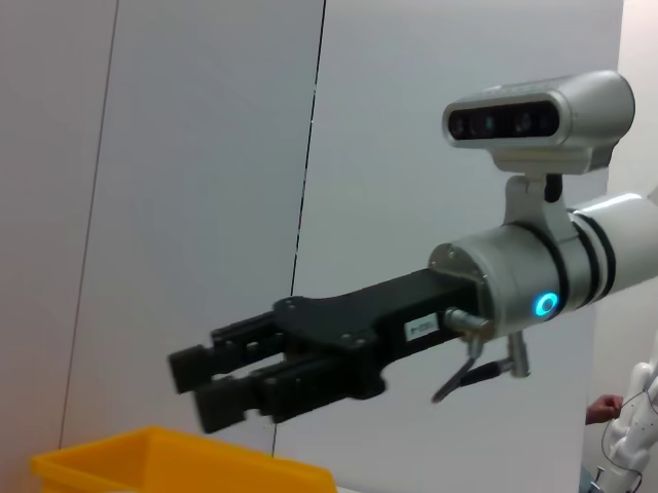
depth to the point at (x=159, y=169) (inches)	24.1
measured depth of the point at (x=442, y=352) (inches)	32.7
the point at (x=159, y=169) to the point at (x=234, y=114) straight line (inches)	5.9
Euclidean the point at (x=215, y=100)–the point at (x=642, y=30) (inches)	95.9
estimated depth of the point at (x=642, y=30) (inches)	100.2
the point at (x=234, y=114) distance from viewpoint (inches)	28.6
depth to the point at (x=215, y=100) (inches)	27.2
